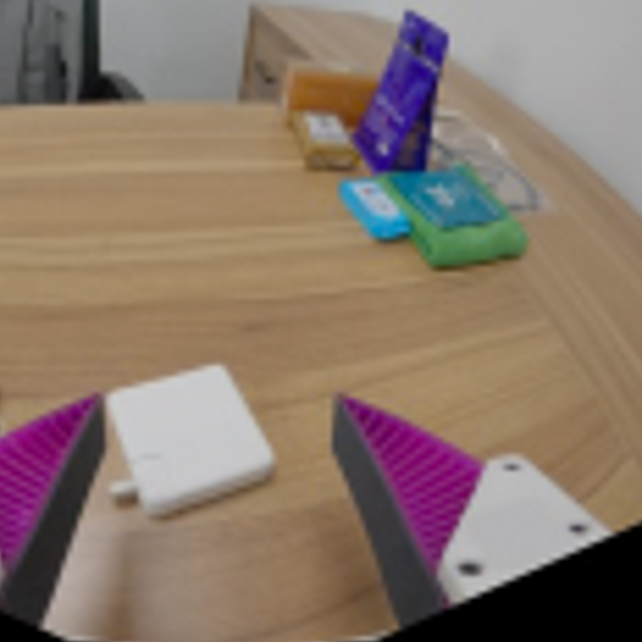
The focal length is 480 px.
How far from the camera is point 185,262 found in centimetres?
39.6

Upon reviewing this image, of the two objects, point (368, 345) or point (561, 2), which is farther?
point (561, 2)

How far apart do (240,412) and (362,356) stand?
0.12 meters

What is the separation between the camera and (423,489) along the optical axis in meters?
0.11

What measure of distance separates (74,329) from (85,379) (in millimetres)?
46

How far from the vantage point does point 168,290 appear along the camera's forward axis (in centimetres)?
37.0

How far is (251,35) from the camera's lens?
117.1 centimetres

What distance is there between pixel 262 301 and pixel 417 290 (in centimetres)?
14.7

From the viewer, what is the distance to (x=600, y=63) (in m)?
0.75

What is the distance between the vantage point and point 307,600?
0.24 metres

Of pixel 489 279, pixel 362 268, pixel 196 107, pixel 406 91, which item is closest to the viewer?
pixel 362 268

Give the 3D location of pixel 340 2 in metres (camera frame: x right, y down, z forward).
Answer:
(0.121, -1.147, 1.510)

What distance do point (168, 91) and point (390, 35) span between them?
2.896ft

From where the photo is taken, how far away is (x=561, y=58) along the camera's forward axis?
0.84 m

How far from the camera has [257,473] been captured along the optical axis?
26.8 cm

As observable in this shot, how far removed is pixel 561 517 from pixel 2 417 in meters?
0.30

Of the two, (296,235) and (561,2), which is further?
(561,2)

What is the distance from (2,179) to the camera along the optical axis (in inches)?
15.91

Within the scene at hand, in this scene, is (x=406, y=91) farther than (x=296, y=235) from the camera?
Yes

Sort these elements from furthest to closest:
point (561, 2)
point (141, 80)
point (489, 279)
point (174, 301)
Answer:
point (141, 80), point (561, 2), point (489, 279), point (174, 301)

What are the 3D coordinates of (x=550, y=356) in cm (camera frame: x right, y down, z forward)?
(21.8, 4.4, 42.0)

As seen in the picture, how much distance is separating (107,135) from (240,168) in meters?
0.17

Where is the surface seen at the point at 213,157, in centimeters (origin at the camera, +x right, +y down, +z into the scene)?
(-12.1, -18.5, 52.1)
